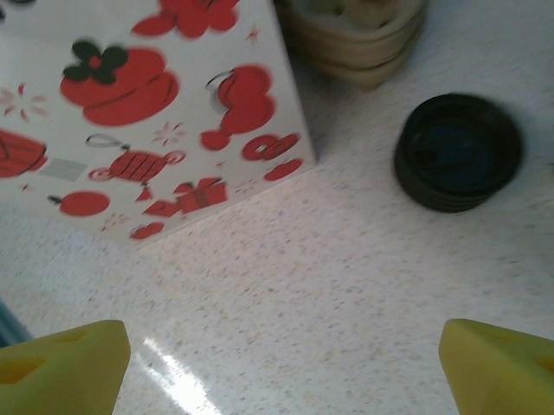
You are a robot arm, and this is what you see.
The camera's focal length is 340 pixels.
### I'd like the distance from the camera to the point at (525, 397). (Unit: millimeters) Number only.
63

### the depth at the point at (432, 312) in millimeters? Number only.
279

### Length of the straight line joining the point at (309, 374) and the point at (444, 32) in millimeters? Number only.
365

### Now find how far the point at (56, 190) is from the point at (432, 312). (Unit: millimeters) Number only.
301

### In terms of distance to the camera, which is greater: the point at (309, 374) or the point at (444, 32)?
point at (444, 32)

